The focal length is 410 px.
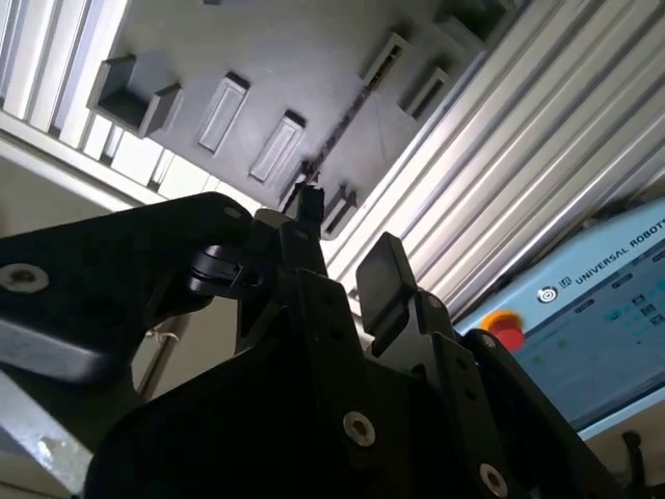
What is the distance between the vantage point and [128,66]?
10.76 inches

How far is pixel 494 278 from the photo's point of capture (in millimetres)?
379

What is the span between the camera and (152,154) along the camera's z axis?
1.048 feet

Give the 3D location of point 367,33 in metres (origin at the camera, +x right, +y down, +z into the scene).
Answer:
(0.024, -0.143, 0.273)

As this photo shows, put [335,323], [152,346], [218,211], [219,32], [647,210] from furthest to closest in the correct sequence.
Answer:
[152,346]
[647,210]
[219,32]
[218,211]
[335,323]

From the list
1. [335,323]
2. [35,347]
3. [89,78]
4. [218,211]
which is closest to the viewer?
[35,347]

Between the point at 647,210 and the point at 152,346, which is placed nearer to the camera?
the point at 647,210

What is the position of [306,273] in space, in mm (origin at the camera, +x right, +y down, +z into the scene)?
(-6, 6, 93)

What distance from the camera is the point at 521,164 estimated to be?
1.065ft

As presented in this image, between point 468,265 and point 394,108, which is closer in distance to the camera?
point 394,108

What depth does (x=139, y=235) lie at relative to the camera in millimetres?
85

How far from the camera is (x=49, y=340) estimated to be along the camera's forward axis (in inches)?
2.36

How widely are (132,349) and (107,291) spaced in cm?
1.2

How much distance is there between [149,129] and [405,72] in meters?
0.18

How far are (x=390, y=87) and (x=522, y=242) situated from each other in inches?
7.13

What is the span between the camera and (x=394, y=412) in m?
0.08

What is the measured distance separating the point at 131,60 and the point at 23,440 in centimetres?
27.9

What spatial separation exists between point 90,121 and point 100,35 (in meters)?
0.06

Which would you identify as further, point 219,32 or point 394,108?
point 394,108

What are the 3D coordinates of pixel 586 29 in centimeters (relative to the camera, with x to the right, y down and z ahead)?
(17.4, -14.9, 27.7)

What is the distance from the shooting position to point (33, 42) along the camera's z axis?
0.28 meters

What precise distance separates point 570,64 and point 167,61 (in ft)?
0.93

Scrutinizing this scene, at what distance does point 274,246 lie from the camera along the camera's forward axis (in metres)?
0.11
